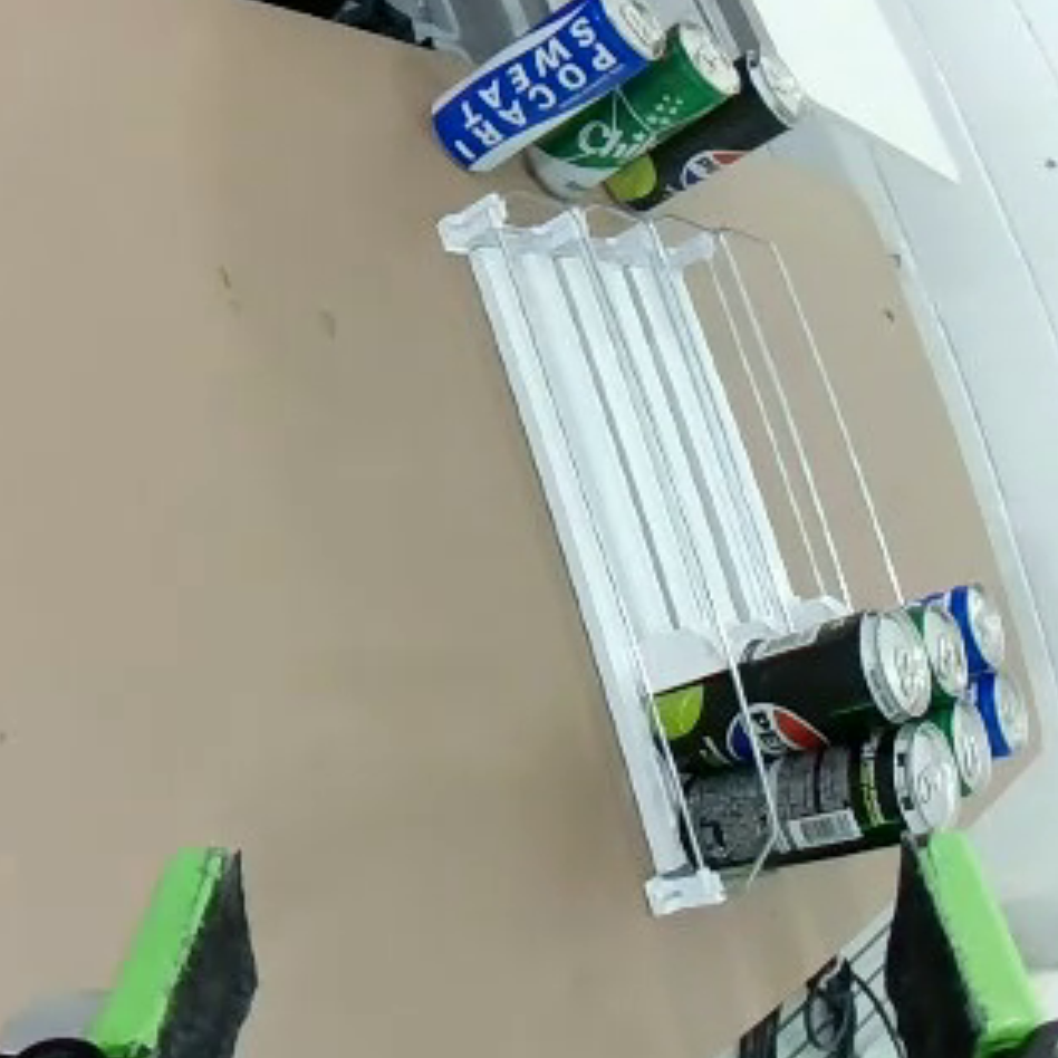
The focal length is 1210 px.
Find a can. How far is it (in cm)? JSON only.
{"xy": [604, 35], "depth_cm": 58.9}
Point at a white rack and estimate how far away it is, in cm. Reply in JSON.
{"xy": [634, 329], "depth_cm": 72.6}
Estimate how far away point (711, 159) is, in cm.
73.1
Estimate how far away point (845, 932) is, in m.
0.700
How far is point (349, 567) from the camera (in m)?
0.516
